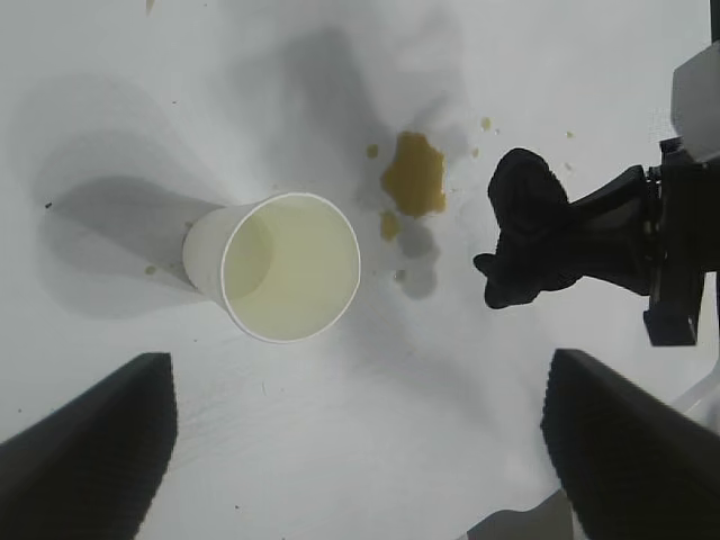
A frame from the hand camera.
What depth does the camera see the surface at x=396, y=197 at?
39.1cm.
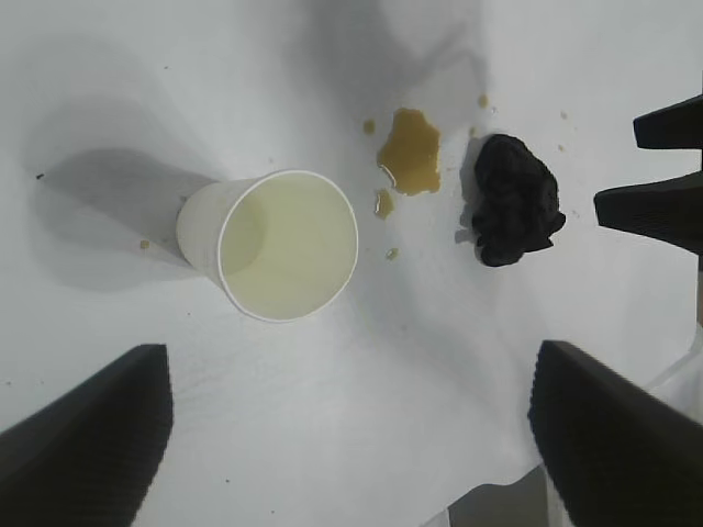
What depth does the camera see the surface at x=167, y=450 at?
31.1cm.
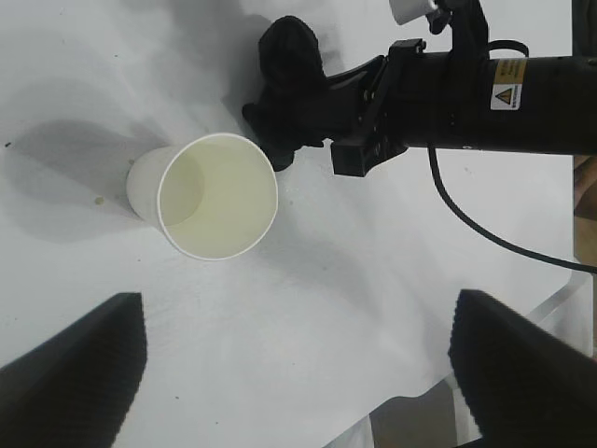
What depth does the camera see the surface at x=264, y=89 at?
34.4cm.
